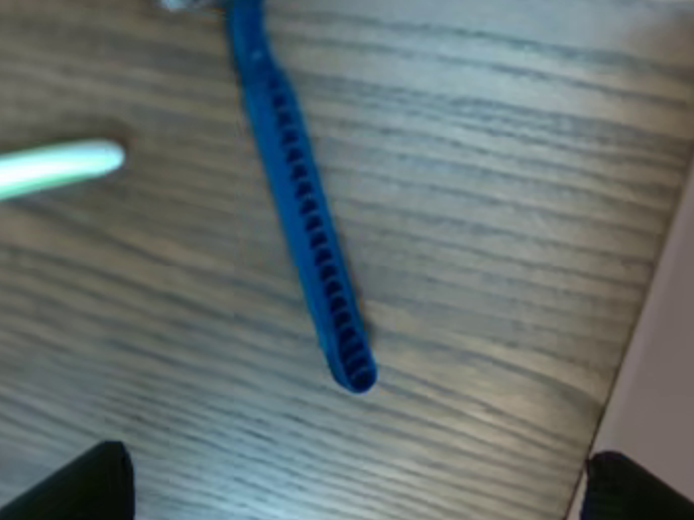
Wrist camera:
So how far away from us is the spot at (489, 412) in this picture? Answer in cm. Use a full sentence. From the viewpoint of this photo, the spot at (489, 412) is 19.7 centimeters away.
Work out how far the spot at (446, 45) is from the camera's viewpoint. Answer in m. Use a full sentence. The range from the camera to the spot at (446, 45) is 0.168 meters.
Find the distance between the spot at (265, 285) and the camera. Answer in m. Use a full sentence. The camera sees the spot at (265, 285) at a depth of 0.180 meters.
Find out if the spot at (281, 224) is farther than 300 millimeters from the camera No
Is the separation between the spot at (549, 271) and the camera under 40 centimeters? Yes
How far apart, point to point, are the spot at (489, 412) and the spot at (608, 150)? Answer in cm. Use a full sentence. As the crow flies, the spot at (489, 412) to the spot at (608, 150) is 8.4 centimeters.
